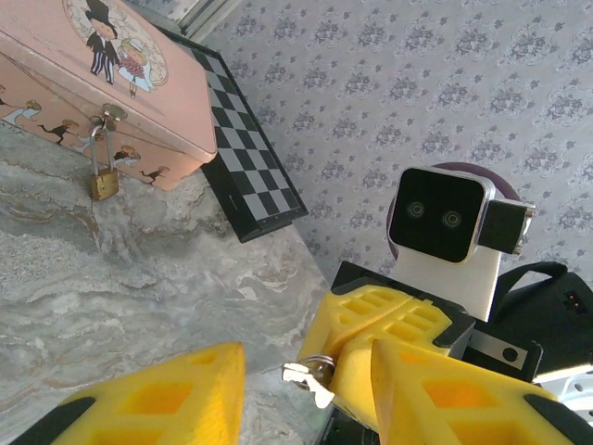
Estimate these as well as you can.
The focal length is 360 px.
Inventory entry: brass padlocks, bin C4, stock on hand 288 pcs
1. What is the Euclidean distance between the padlock @ (103, 183) and the point @ (309, 378) (inches)?
13.0
2. How far does the camera sit from the padlock @ (103, 183) (inches)?
14.2
3. From where this photo was taken, how far away is the point @ (309, 378) (inches)?
4.4
4. Please tell me the depth of the spot at pixel (559, 339) as seen from the camera. I need it in inches.
8.0
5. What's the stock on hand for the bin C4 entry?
288 pcs
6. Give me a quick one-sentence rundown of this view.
A pink illustrated box with a padlock sits on a marbled surface beside a black-and-grey checkered board, while yellow gripper fingers, one pair holding a small metal object, and a camera module show in front of patterned wallpaper.
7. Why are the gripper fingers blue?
They aren't blue, they're yellow.
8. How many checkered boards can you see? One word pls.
One
